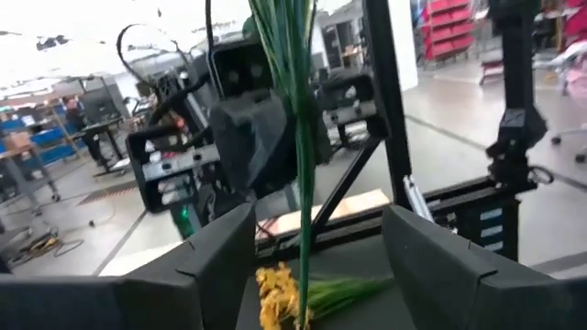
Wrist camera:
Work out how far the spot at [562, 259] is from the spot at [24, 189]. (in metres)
About 5.402 metres
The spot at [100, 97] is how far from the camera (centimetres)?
About 469.6 centimetres
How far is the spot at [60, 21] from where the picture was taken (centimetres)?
About 418.7 centimetres
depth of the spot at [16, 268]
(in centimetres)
About 294.3 centimetres
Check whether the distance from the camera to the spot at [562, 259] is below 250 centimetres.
Yep
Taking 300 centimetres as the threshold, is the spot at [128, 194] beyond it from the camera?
Yep
